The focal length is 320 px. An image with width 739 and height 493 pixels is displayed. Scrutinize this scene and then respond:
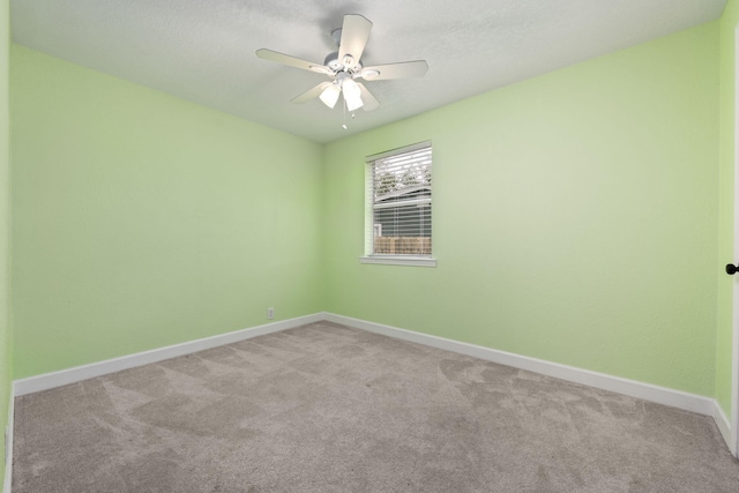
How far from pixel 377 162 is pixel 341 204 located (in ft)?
2.43

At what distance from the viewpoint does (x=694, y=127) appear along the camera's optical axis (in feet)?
6.64

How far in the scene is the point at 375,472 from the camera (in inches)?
58.9

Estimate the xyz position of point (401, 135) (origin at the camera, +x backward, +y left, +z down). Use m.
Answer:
(-3.58, -0.36, -1.26)

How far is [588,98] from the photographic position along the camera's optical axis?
94.3 inches

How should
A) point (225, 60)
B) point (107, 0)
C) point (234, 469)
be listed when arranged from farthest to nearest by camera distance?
1. point (225, 60)
2. point (107, 0)
3. point (234, 469)

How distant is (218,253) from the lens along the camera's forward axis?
132 inches

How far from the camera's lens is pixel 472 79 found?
2676 millimetres

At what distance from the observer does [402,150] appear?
3.60 meters

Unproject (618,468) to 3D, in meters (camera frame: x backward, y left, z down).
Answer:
(-1.53, -1.20, 1.07)

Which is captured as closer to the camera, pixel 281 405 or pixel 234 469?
pixel 234 469

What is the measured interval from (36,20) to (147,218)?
1.45m

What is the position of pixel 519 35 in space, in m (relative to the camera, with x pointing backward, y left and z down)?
(-2.11, -1.00, -1.41)

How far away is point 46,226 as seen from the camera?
7.67ft

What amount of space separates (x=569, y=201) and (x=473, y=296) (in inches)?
45.2

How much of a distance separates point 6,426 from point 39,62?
8.00ft

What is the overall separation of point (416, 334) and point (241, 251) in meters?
2.15

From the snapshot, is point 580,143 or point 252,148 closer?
point 580,143

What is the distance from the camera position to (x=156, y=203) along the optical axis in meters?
2.89

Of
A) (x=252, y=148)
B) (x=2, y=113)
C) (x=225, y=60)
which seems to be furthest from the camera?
(x=252, y=148)

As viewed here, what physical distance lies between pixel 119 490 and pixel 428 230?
2991mm

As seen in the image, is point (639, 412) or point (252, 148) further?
point (252, 148)

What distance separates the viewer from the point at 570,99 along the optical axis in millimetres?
2473
